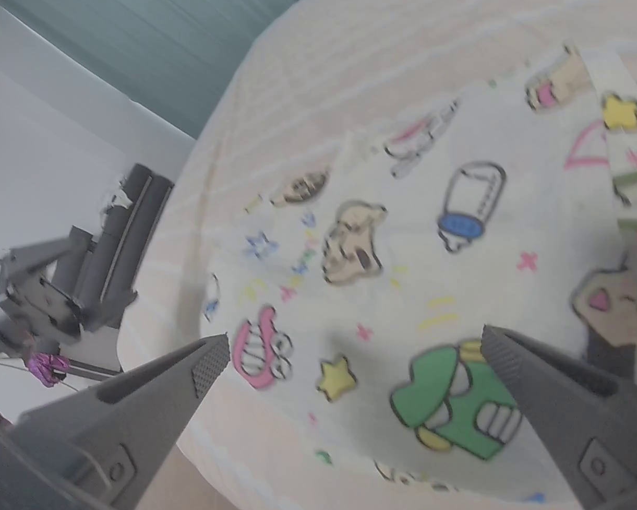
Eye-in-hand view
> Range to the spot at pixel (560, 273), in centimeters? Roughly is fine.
Around 6 cm.
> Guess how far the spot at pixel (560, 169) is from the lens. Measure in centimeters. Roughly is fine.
Around 6 cm.
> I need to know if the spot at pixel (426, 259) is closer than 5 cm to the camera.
No.
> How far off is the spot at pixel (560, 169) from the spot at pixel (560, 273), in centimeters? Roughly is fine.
Around 3 cm.
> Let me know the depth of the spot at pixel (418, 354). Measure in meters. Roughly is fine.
Around 0.10 m.
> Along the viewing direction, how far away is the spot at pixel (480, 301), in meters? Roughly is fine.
Around 0.09 m.
